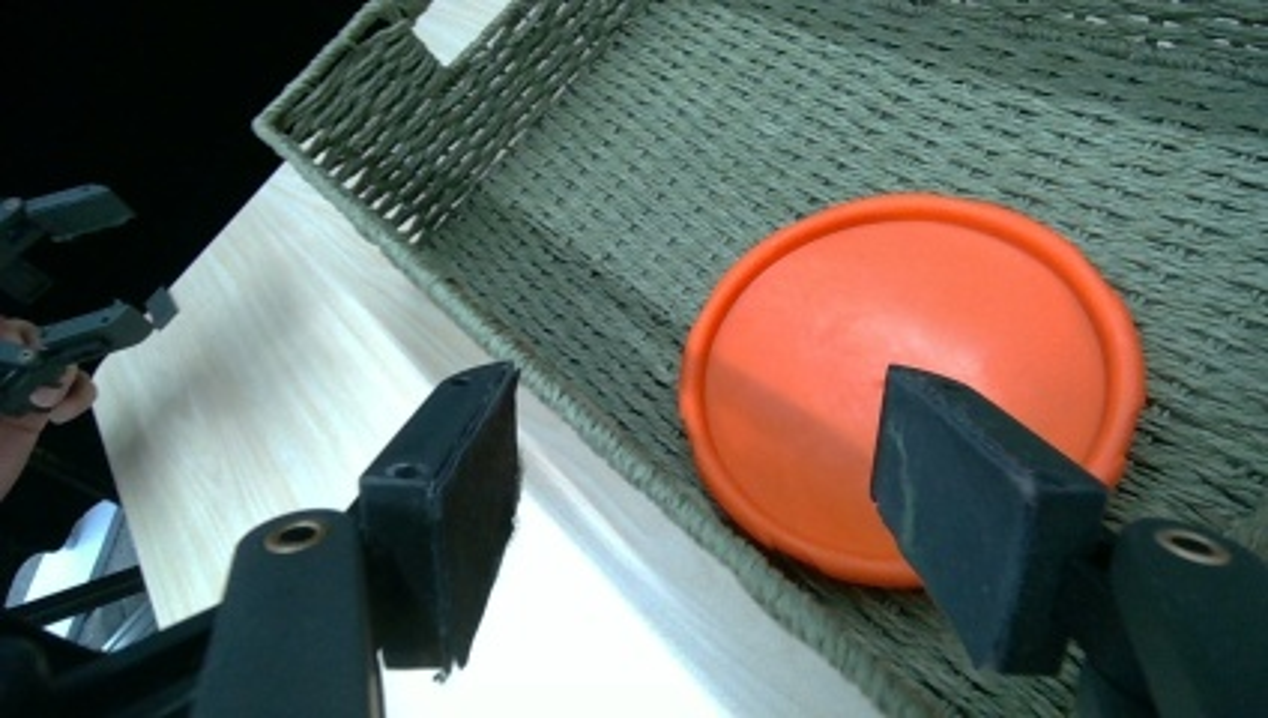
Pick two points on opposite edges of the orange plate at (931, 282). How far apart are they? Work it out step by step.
True size ~ 14.4 cm
Edges: (705, 483), (1098, 278)
Size in the image = sqrt((1098 - 705)**2 + (483 - 278)**2) = 443 px
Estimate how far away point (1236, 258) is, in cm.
21.5
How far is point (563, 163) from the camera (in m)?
0.377
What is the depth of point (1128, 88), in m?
0.253
